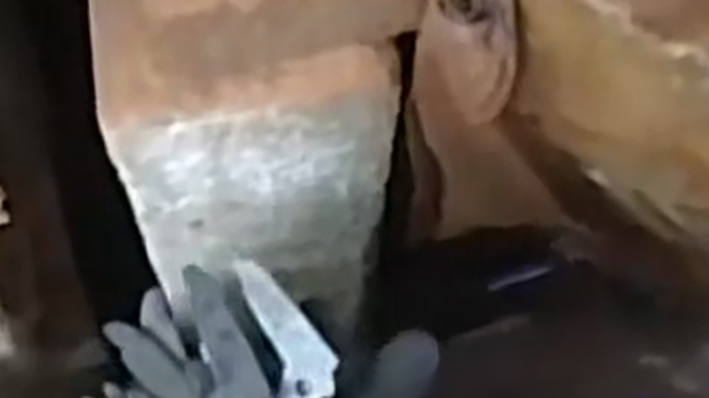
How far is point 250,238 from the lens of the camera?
2.159 ft

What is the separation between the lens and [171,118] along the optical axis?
1.769 feet

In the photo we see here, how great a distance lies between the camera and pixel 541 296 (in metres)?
0.982

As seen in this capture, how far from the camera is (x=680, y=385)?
502 mm

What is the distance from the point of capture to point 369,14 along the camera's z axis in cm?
52.0

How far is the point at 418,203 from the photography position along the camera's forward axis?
2.145 feet

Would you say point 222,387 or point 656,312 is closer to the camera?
point 222,387

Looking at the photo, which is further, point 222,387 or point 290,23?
point 290,23

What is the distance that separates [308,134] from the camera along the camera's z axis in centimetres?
57.0

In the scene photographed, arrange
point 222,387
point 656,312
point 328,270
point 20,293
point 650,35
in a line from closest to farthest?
point 222,387 < point 650,35 < point 328,270 < point 20,293 < point 656,312

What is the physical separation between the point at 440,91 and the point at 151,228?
182mm

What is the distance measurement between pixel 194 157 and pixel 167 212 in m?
0.055

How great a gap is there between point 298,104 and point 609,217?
18.2 cm

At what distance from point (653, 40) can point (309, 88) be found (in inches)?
5.44

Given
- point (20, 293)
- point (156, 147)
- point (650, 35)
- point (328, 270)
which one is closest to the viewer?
point (650, 35)

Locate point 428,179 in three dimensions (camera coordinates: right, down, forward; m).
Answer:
(0.036, -0.010, 0.638)

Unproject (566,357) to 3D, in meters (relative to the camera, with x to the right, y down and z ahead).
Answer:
(0.083, 0.062, 0.516)

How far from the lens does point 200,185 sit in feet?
1.977

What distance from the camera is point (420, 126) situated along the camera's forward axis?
1.908 feet

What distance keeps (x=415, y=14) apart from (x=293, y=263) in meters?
0.203

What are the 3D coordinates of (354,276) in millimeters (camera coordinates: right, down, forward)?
(0, 43, 730)

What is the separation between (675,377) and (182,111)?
0.221 meters

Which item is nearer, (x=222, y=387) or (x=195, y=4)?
(x=222, y=387)
